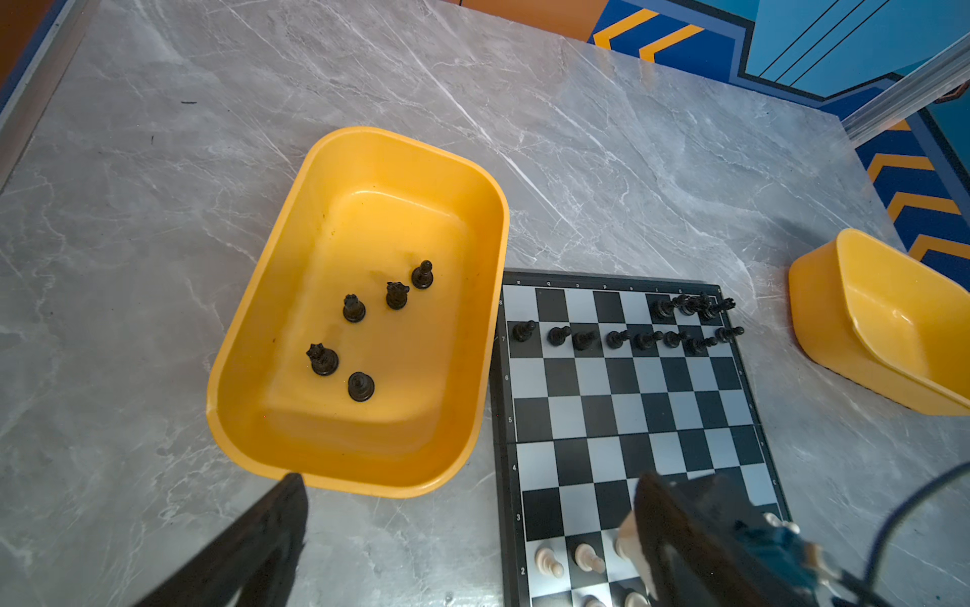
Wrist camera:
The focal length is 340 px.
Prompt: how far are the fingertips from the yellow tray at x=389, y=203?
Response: I'd put it at 0.28 metres.

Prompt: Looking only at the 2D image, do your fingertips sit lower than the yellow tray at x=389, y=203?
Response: Yes.

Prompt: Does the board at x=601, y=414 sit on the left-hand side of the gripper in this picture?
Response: no

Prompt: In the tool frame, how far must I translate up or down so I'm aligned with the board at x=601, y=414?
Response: The gripper should go 0.13 metres down.

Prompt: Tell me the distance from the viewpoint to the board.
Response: I'd say 0.30 metres.

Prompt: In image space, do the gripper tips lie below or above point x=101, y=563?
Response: In the frame, the gripper tips are above point x=101, y=563.

